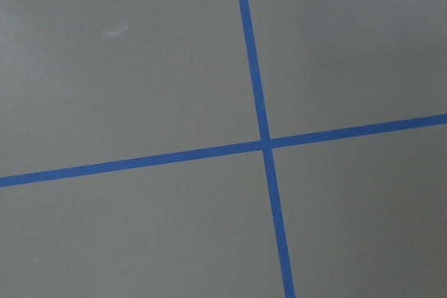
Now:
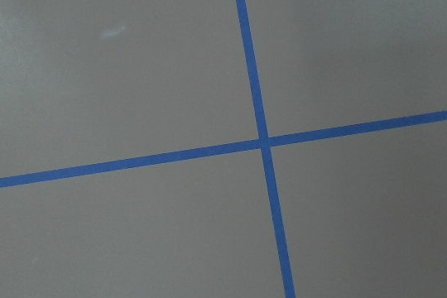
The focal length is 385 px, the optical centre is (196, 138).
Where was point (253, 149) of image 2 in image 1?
[255, 150]
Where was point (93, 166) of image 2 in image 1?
[95, 166]
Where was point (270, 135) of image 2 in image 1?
[271, 136]
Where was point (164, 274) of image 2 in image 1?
[164, 274]
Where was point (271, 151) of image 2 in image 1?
[272, 152]
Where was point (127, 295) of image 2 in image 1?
[128, 295]
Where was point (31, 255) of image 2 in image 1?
[32, 254]
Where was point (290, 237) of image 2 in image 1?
[290, 239]
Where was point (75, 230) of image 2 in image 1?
[76, 230]
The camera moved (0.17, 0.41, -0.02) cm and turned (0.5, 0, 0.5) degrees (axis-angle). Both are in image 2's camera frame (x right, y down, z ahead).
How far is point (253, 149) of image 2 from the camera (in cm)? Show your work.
In image 1: (255, 150)
Lens distortion: small
Without the rotation = (255, 150) rotated by (-0.5, 0, -0.5) degrees = (255, 153)
Parallax in y = 153 - 149 = 4 px, too small to triangulate
Estimated depth ~ 40.5 cm
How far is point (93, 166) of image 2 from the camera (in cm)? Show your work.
In image 1: (95, 166)
Lens distortion: small
Without the rotation = (95, 166) rotated by (-0.5, 0, -0.5) degrees = (95, 170)
Parallax in y = 170 - 166 = 4 px, too small to triangulate
Estimated depth ~ 40.7 cm
